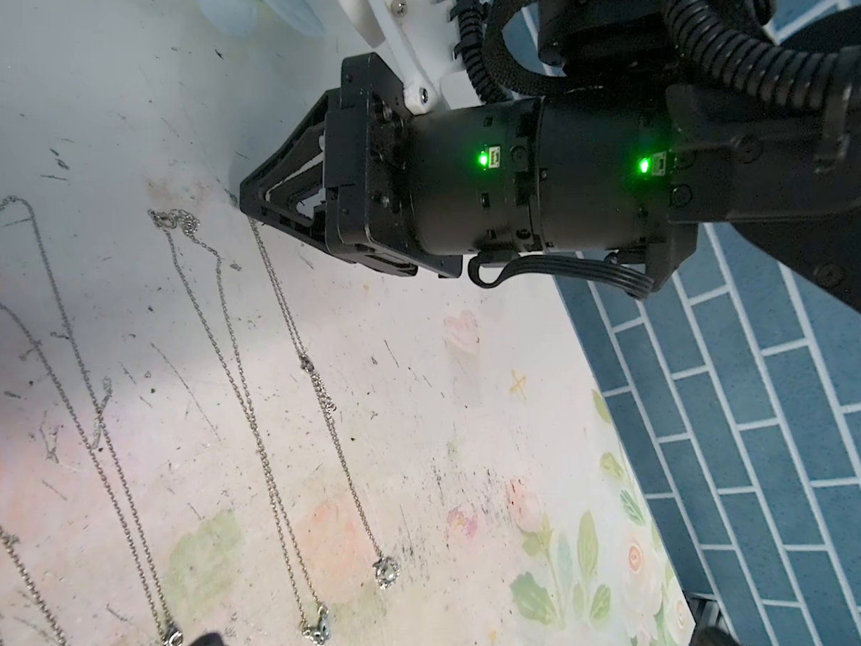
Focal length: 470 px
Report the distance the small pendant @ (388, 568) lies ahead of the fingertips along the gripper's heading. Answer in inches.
4.9 inches

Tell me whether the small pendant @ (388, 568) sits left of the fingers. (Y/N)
Y

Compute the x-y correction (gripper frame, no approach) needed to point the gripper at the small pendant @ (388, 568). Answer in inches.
left: 1.6 inches, down: 4.9 inches

